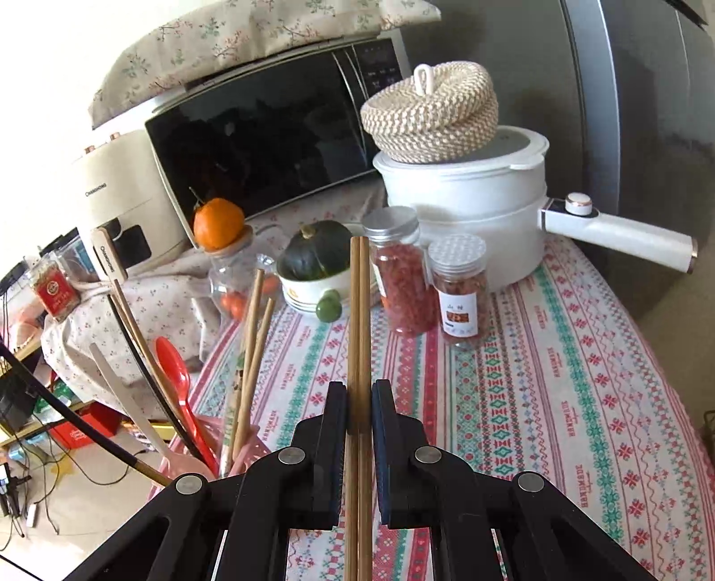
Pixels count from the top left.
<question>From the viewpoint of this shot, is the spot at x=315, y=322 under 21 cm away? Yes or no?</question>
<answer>No.</answer>
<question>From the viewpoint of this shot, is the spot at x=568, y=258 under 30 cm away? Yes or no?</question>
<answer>No.</answer>
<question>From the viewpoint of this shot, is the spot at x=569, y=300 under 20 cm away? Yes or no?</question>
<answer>No.</answer>
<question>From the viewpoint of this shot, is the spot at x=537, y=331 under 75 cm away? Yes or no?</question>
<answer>Yes.</answer>
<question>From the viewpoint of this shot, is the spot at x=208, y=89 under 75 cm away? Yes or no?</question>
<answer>Yes.</answer>
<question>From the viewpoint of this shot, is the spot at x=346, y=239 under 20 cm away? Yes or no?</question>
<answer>No.</answer>
